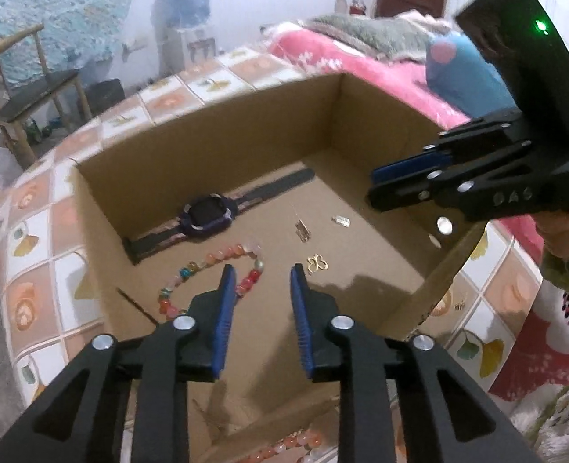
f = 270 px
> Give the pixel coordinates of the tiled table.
<41, 278>
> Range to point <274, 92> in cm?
That's 23.5 centimetres.
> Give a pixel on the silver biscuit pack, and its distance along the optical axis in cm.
I'd need a view that shows the silver biscuit pack, and this one doesn't.
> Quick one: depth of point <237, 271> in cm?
Its depth is about 23.9 centimetres.
